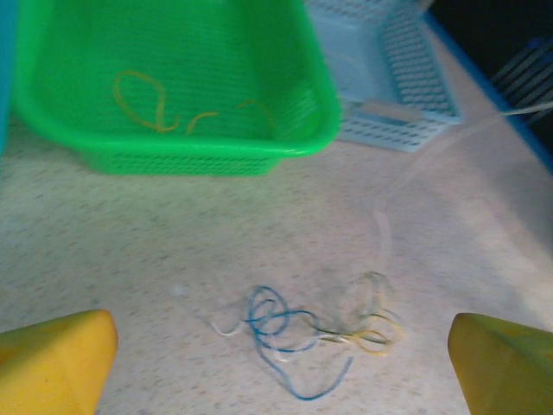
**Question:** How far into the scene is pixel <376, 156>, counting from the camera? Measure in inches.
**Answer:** Around 17.7 in

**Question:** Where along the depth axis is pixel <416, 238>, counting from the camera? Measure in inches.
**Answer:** Around 15.9 in

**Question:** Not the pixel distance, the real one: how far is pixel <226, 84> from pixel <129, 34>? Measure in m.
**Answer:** Around 0.130 m

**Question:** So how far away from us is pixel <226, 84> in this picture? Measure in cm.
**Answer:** Around 41.7 cm

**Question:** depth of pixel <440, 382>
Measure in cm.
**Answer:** Around 32.6 cm

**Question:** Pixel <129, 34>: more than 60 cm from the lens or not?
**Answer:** No

